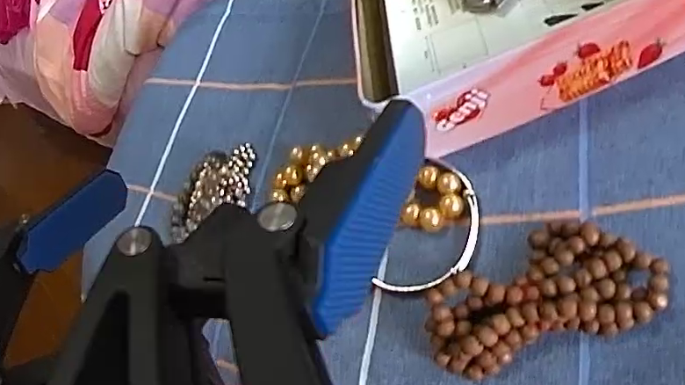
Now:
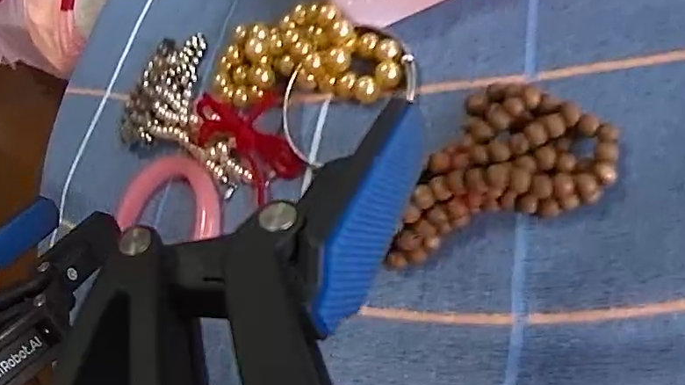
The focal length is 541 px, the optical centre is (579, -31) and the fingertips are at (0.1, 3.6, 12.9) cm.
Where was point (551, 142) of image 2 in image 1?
[610, 274]
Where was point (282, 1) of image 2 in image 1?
[333, 121]
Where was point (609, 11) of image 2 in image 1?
[653, 153]
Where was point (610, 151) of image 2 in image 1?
[662, 282]
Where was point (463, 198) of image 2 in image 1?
[536, 324]
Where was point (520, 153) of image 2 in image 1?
[584, 285]
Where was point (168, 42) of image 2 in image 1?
[218, 155]
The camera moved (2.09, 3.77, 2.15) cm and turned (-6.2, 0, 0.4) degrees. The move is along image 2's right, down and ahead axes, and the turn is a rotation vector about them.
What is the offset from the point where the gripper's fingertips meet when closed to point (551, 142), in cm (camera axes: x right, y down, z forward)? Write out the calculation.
In image 1: (610, 274)
Lens distortion: too large to triangulate
Depth: about 16.3 cm
Right of the camera: about -0.9 cm
Down from the camera: about 5.4 cm
From the fingertips = (right, down, depth) - fingertips = (-0.9, 5.4, 16.3) - (0.1, 3.6, 12.9) = (-1.0, 1.8, 3.4) cm
Between the fingers? no
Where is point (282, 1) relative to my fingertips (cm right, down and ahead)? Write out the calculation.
In image 1: (333, 121)
Lens distortion: too large to triangulate
Depth: about 25.3 cm
Right of the camera: about -15.6 cm
Down from the camera: about 1.7 cm
From the fingertips = (right, down, depth) - fingertips = (-15.6, 1.7, 25.3) - (0.1, 3.6, 12.9) = (-15.7, -1.9, 12.4) cm
Between the fingers? no
